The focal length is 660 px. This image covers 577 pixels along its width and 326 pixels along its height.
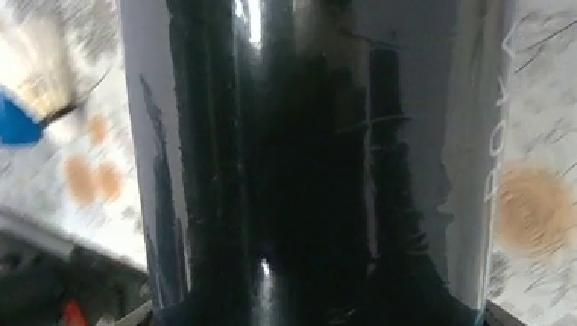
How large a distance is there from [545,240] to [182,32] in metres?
0.234

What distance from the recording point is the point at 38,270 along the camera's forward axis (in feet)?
1.828

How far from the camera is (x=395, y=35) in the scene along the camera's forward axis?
0.081m

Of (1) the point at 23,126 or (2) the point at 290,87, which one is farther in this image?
(1) the point at 23,126

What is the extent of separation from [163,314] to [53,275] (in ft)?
1.604

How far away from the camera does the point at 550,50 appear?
25.9 cm

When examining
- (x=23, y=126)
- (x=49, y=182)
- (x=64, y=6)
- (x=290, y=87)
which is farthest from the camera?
(x=49, y=182)

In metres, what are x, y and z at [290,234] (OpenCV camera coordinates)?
(0.000, 0.010, 0.088)

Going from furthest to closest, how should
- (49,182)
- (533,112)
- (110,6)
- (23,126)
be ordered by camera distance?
(49,182) > (23,126) > (110,6) > (533,112)

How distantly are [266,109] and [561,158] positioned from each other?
0.706 ft

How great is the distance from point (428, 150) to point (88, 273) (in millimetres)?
492

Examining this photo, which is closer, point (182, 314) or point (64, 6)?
point (182, 314)

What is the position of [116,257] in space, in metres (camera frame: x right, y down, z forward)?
(-0.133, 0.074, 0.513)

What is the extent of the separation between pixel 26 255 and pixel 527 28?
1.606 ft

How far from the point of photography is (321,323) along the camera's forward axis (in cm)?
9.2

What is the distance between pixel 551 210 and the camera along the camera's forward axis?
273 mm

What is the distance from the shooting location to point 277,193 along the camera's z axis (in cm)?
8.7

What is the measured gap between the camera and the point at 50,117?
48.1 cm

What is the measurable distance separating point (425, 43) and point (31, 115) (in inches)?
19.01

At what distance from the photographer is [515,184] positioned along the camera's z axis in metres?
0.282

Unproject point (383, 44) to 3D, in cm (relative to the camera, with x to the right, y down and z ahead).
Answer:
(1.2, -1.4, 8.1)

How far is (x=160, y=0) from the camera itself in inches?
3.40

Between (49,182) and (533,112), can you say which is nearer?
(533,112)
